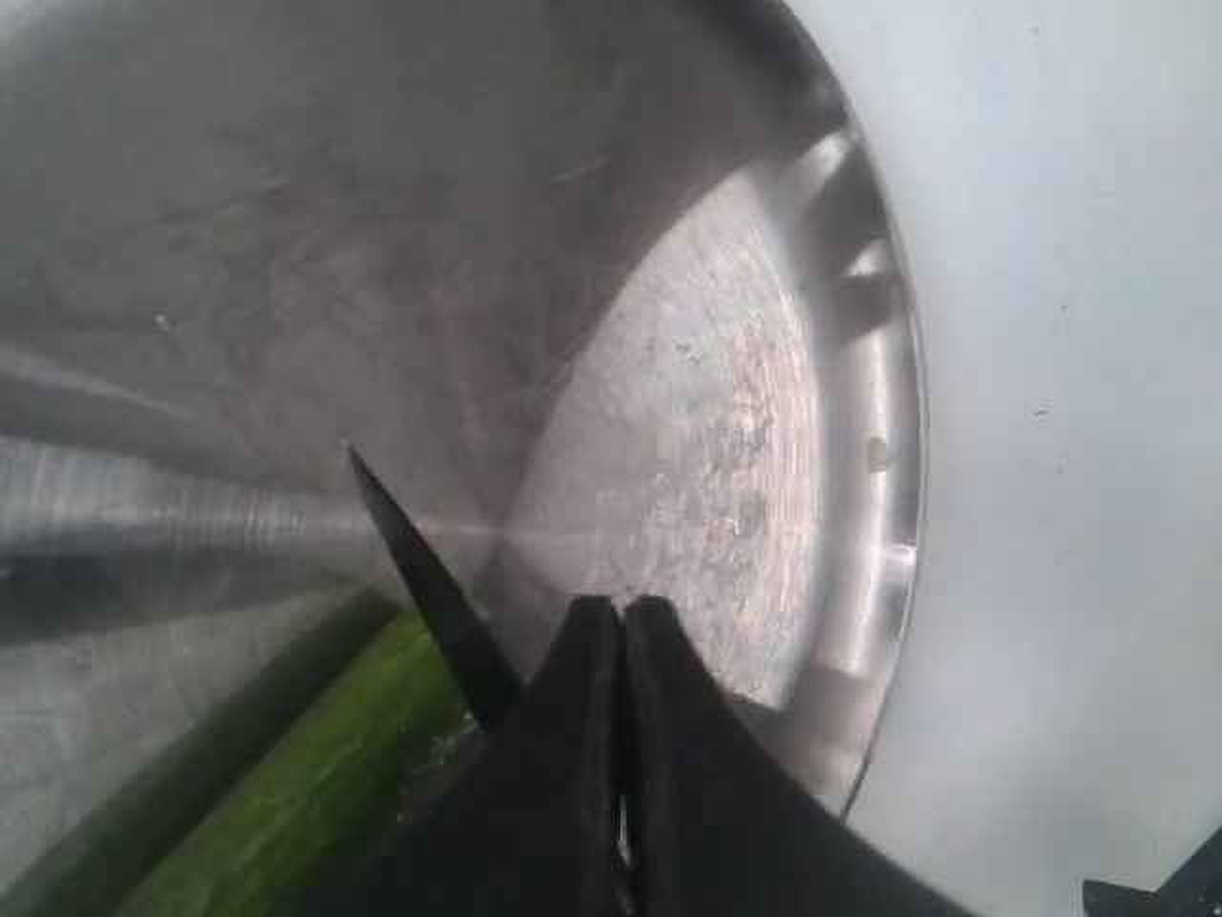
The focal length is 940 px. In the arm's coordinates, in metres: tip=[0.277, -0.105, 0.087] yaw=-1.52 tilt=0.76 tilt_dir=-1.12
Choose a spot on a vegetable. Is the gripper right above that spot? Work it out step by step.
Vegetable: pixel (327, 767)
Spot straight below the gripper: (364, 565)
Error right in the picture ≈ -0.016 m
Error up in the picture ≈ -0.027 m
Picture right, in the arm's axes = (cos(yaw), sin(yaw)) = (cos(-1.52), sin(-1.52)) = (0.051, -0.999)
Picture up, in the arm's axes = (-sin(yaw), cos(yaw)) = (0.999, 0.051)
Move = error right × picture right + error up × picture up = -0.016 × (0.051, -0.999) + (-0.027) × (0.999, 0.051) = (-0.028, 0.015) m
New position = tip + move = (0.277, -0.105) + (-0.028, 0.015) = (0.249, -0.090) m
Distance to move = √((-0.028)² + 0.015²) = 0.032 m
Lined up (within 0.02 m)? 0.032 ≥ 0.02, so no
